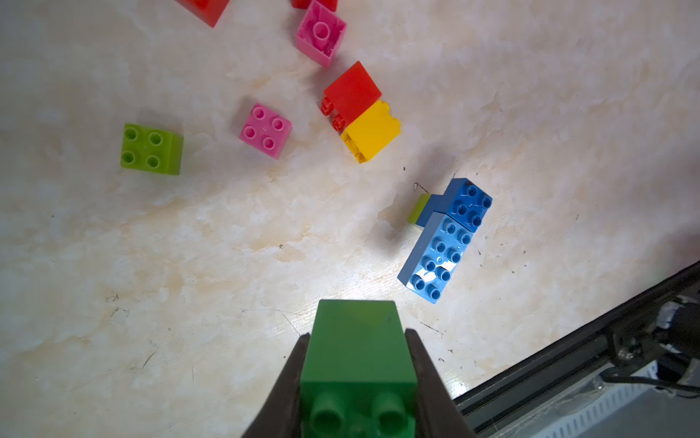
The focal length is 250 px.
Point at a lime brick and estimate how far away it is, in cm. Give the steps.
Location: (151, 149)
Opposite edges: (148, 171), (155, 128)
Apparent size = √((155 - 148)² + (171 - 128)²) = 44 px
Physical size ≈ 3.0 cm
Depth = focal length · physical size / apparent size = 250 · 3.0 / 44 = 17.0 cm
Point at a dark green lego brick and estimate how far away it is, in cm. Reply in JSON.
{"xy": [357, 360], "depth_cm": 7.3}
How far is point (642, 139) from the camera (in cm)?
30.4
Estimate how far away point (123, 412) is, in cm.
21.5
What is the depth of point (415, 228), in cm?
25.4
